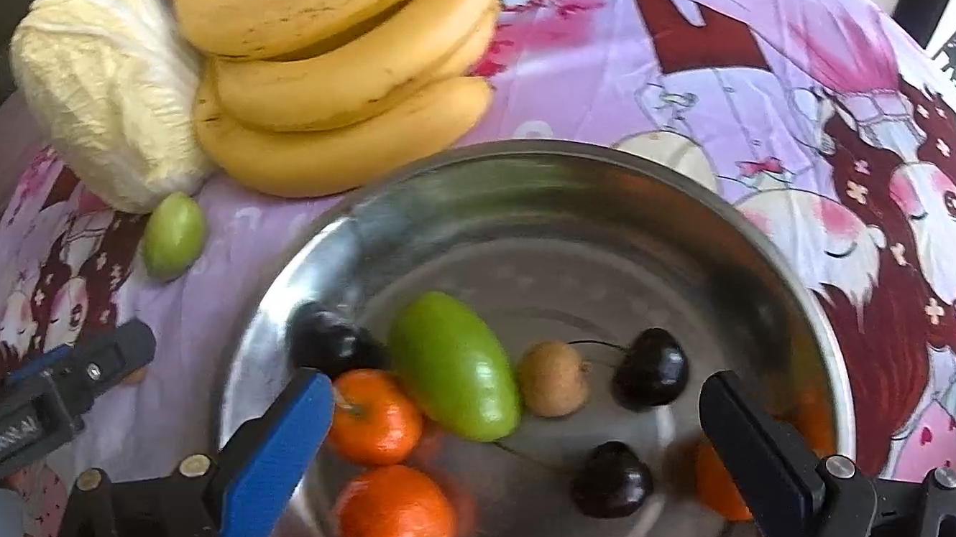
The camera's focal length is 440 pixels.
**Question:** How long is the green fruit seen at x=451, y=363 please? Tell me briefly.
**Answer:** Best guess, 56 mm.

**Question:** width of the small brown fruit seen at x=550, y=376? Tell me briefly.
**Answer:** Looks like 23 mm.

